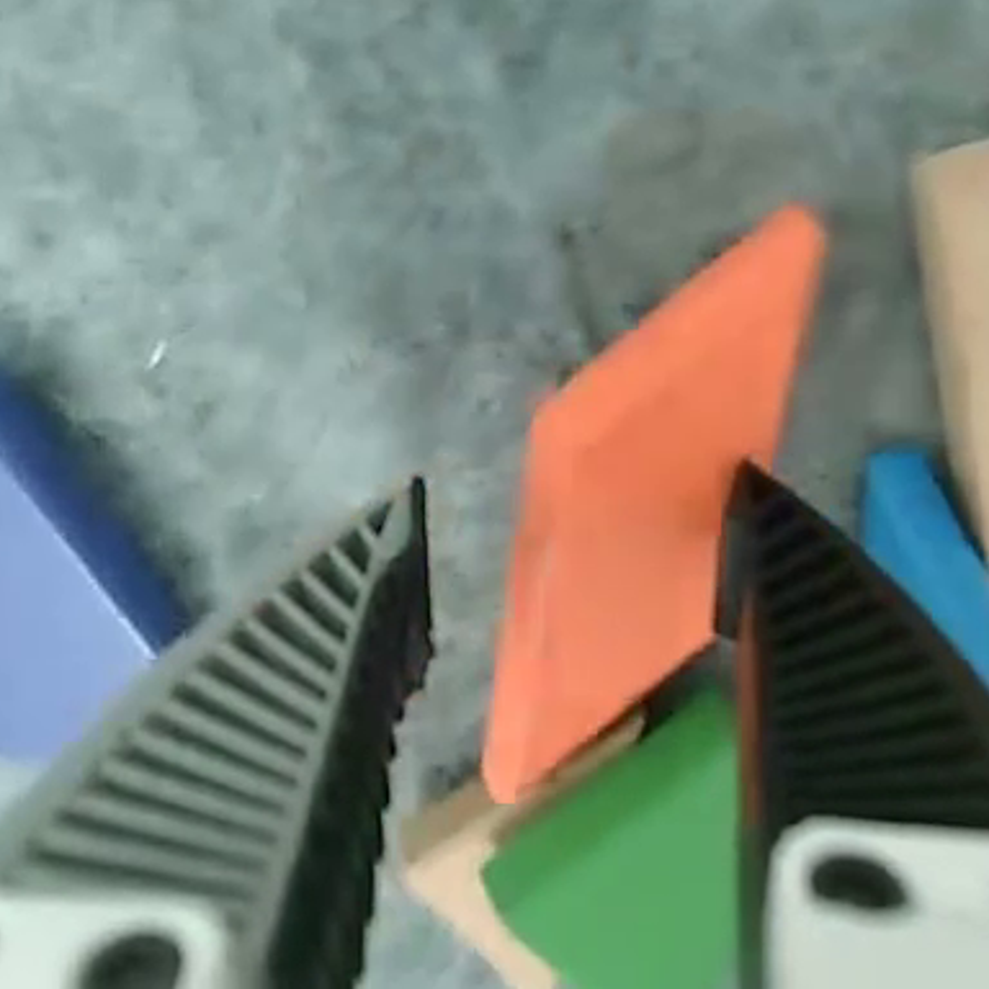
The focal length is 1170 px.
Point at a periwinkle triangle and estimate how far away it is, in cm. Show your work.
Pixel: (6, 603)
Edges: (21, 757), (69, 431)
Apparent size = √((69 - 21)² + (757 - 431)²) = 330 px
True size ≈ 3.5 cm
Depth = focal length × true size / apparent size = 1170 × 3.5 / 330 = 12.4 cm
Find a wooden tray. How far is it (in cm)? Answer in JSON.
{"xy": [979, 346], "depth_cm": 10.7}
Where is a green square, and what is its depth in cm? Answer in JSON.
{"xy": [624, 876], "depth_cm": 12.0}
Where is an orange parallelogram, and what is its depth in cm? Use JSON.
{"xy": [634, 400], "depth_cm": 10.1}
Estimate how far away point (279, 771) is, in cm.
8.4
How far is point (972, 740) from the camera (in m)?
0.085
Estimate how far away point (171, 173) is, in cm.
10.8
